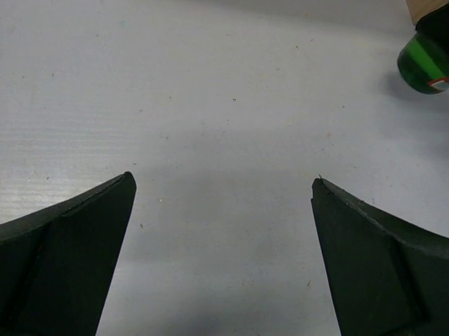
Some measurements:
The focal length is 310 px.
The lateral move that lines the hand up with the bottle at (x=447, y=52) is 17.5 centimeters to the right.
The remaining forward travel before the fingers are even with the bottle at (x=447, y=52) is 13.7 centimeters.
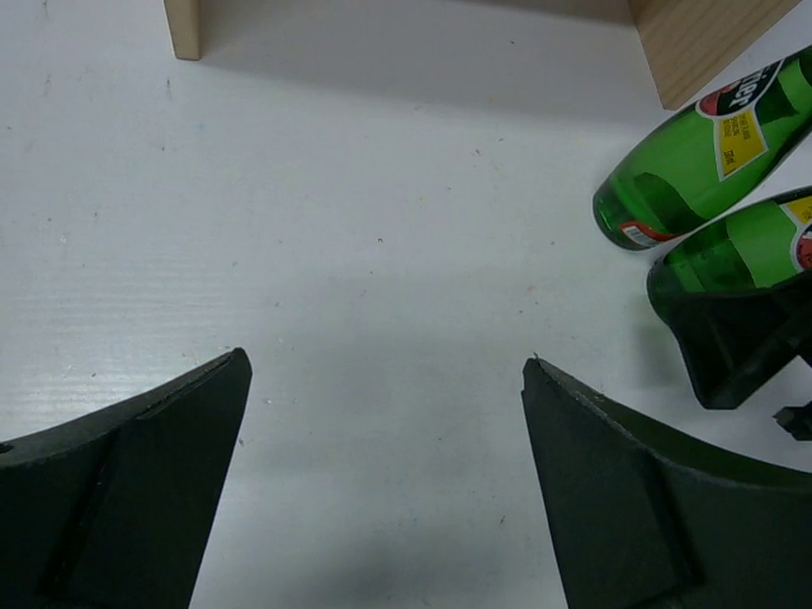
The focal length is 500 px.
The lateral move that lines the hand up with the bottle at (x=712, y=152) is 17.5 centimeters to the right.
The remaining forward travel before the fingers are even with the bottle at (x=712, y=152) is 16.1 centimeters.
